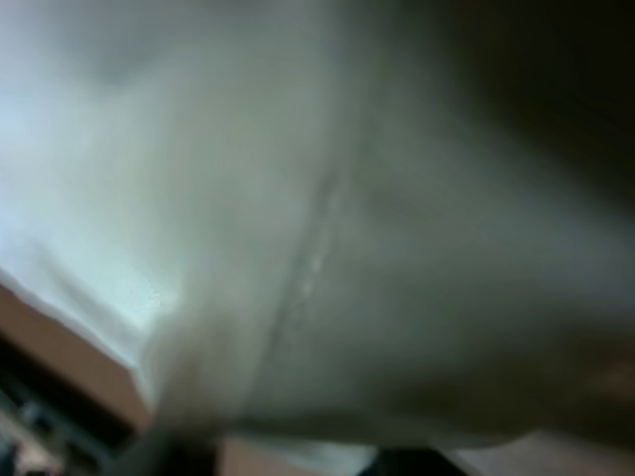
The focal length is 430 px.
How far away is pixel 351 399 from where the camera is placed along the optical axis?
0.102 meters

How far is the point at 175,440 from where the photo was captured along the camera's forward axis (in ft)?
0.202

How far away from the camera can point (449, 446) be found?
100 millimetres

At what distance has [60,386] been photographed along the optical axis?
0.286m
